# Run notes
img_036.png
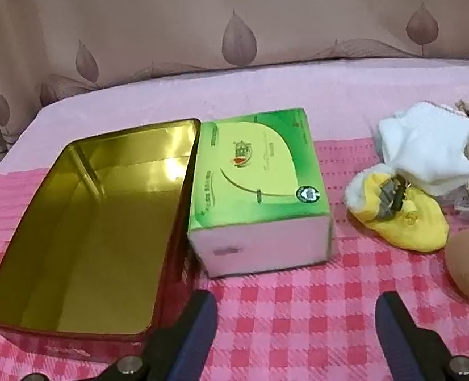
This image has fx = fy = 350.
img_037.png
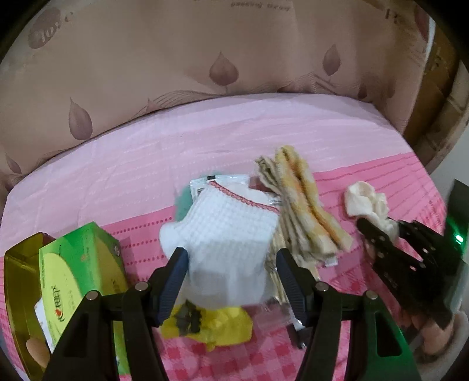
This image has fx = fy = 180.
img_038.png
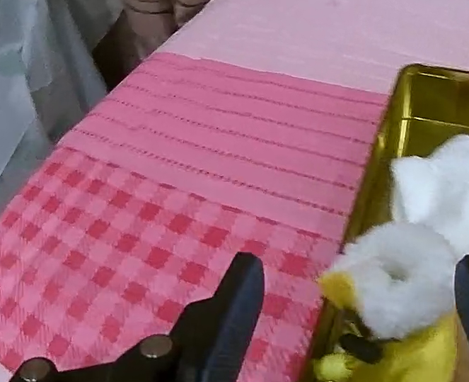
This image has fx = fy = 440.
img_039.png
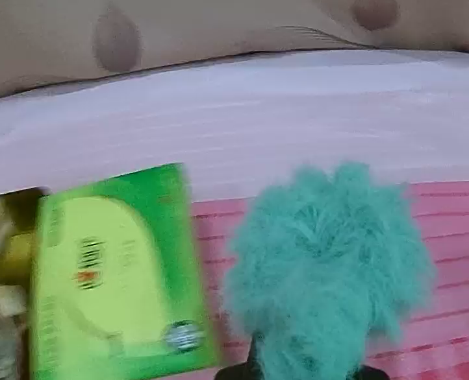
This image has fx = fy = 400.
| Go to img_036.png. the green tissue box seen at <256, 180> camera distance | 0.243m. |
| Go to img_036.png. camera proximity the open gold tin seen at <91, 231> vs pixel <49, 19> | The open gold tin seen at <91, 231>. |
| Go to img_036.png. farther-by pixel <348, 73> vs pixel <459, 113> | 0.209m. |
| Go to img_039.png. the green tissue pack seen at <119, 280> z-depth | 0.198m. |
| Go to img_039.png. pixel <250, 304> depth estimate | 0.123m. |
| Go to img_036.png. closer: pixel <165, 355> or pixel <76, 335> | Pixel <165, 355>. |
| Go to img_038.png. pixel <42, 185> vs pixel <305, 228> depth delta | 0.065m. |
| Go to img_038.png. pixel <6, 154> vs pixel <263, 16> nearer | Pixel <263, 16>. |
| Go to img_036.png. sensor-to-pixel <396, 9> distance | 0.419m. |
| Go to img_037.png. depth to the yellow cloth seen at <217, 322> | 0.116m. |
